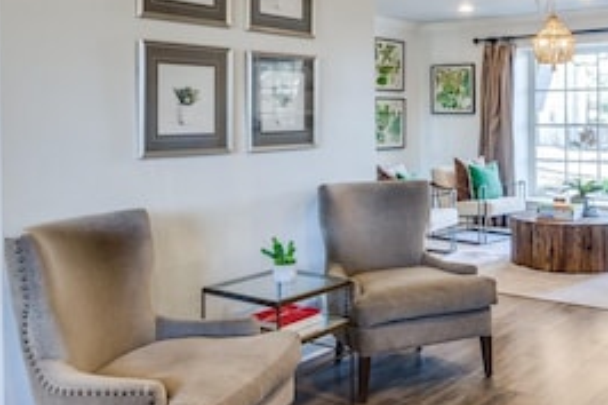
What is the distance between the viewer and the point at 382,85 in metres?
8.21

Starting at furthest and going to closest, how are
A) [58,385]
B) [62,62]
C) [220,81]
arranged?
[220,81], [62,62], [58,385]

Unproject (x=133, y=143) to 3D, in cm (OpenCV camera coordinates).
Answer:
(-68, -26, 298)

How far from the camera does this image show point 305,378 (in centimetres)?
369

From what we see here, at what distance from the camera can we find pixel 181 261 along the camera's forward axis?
10.5 ft

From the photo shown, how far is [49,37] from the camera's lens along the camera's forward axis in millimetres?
2689

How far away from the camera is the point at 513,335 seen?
415 centimetres

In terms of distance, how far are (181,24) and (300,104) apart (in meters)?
0.81

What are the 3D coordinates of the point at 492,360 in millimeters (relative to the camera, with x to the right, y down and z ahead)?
(990, 807, 3623)

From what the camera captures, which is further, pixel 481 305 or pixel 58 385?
pixel 481 305

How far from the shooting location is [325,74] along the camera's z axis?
12.4 feet

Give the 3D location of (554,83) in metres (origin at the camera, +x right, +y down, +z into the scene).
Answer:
(2.95, -1.39, 7.74)

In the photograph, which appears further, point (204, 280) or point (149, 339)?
point (204, 280)

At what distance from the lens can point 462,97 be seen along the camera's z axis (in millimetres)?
8250

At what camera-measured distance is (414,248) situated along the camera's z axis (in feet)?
12.4

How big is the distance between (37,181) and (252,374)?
1.07 meters

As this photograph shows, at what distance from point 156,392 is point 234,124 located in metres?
1.49

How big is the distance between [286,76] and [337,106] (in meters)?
0.43

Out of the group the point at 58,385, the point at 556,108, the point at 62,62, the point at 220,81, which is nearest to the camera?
the point at 58,385

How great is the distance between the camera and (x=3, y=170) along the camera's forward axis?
103 inches

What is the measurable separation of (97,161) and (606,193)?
19.0ft

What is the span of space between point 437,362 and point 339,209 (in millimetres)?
981

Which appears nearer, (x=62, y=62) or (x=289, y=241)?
(x=62, y=62)
